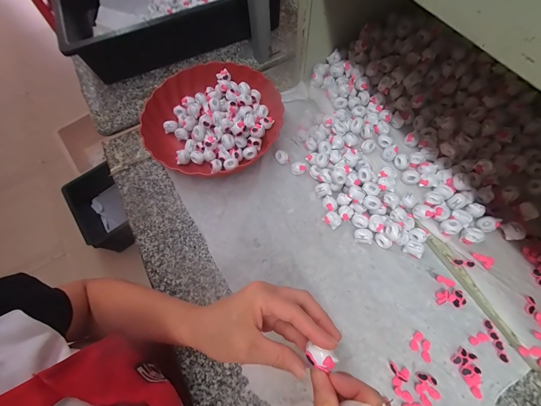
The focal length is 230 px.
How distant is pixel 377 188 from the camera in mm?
348

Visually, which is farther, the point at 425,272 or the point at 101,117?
the point at 101,117

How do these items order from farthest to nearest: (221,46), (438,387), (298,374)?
(221,46)
(438,387)
(298,374)

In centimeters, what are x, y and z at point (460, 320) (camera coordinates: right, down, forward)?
(26.0, 16.1, 31.2)

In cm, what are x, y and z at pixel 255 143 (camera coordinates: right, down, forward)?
(-2.7, -10.6, 40.8)

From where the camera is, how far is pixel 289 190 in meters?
0.394

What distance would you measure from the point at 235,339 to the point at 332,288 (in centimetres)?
18.2

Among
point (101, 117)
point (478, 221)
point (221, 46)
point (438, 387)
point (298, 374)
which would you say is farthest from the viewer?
point (221, 46)

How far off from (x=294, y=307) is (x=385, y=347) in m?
0.193

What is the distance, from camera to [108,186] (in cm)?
125.5

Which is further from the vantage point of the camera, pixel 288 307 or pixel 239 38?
pixel 239 38

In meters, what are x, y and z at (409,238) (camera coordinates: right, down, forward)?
(0.208, 0.052, 0.342)

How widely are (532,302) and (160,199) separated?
558mm

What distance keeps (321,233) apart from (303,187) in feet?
0.287

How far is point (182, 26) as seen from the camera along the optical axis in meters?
0.445

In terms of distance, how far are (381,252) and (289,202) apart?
0.528ft

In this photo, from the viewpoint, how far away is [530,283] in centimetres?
31.2

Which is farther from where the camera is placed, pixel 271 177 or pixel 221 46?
pixel 221 46

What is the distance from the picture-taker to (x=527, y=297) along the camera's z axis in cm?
29.9

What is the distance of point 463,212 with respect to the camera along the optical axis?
13.03 inches

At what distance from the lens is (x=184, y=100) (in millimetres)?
453

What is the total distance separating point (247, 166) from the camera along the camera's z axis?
0.404m

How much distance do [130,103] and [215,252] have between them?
36.8 centimetres
